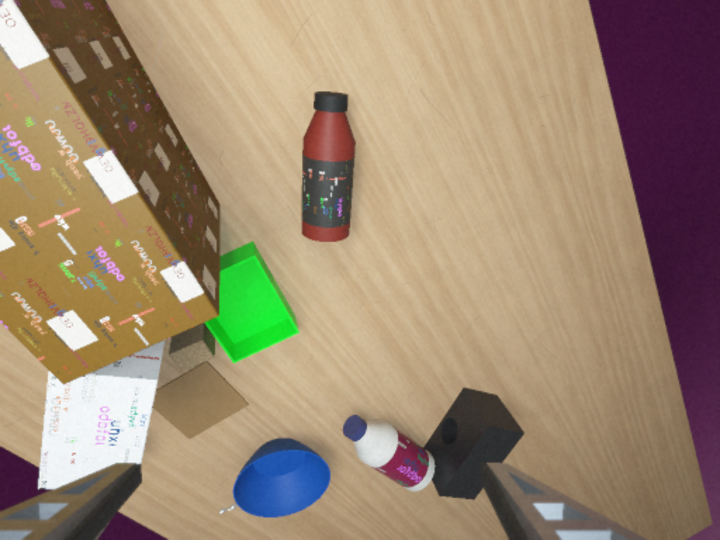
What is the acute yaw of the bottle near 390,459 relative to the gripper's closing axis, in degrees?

49

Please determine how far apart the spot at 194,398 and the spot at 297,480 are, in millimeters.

199

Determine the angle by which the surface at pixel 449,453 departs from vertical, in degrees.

0

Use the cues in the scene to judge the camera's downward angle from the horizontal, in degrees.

58

